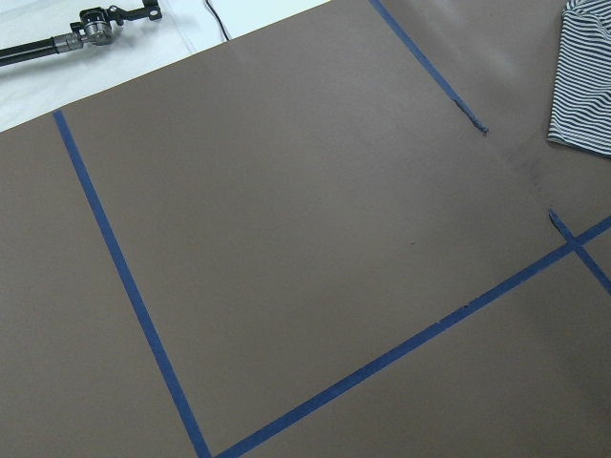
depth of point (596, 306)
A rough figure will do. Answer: About 42 cm from the camera.
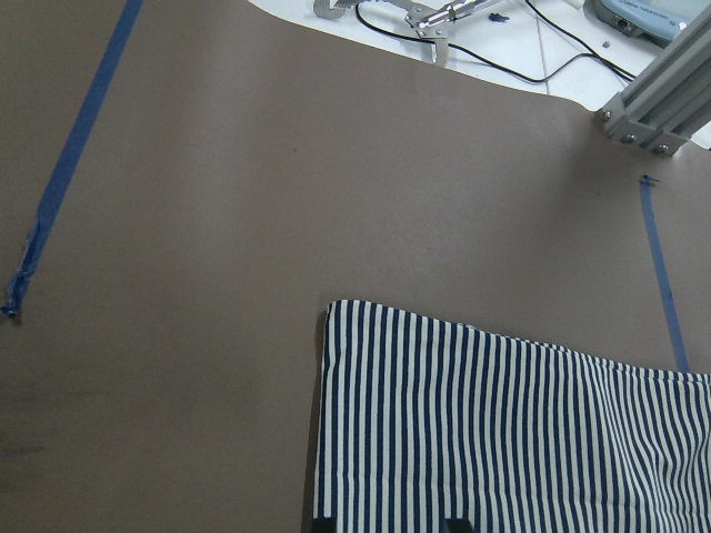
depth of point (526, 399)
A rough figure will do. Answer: About 30 cm from the camera.
